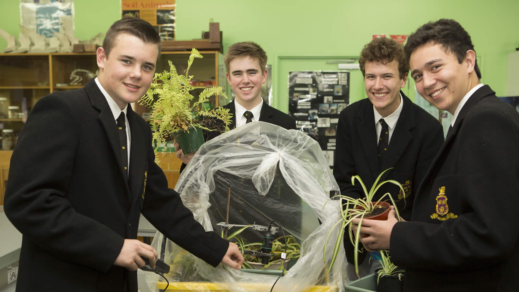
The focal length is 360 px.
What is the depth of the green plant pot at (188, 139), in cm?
135.5
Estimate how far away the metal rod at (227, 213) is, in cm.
135.1
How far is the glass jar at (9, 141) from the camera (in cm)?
398.4
